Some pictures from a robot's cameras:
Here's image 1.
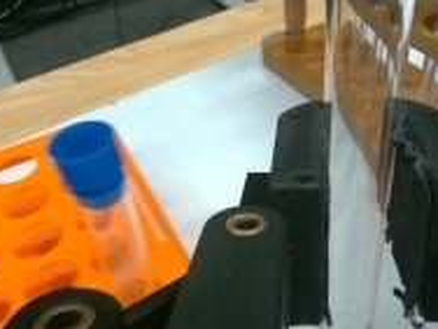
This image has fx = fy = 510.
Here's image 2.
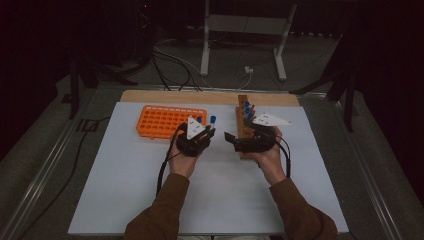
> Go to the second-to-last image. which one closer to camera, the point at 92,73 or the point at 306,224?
The point at 306,224
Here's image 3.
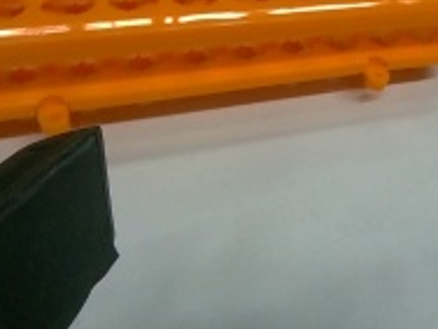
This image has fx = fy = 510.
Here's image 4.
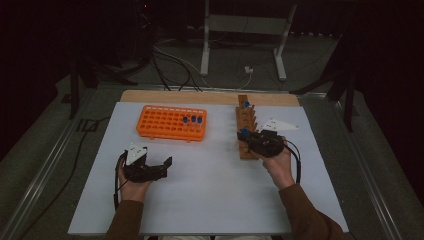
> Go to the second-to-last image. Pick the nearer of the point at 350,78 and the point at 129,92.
The point at 129,92
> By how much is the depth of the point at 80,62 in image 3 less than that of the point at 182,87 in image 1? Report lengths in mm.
143 millimetres
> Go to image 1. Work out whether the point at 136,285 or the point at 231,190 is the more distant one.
The point at 231,190
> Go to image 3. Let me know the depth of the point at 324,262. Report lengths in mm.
175 millimetres
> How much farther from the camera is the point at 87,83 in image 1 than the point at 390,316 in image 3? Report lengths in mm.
241 millimetres
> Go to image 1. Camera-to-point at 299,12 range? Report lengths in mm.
316 millimetres
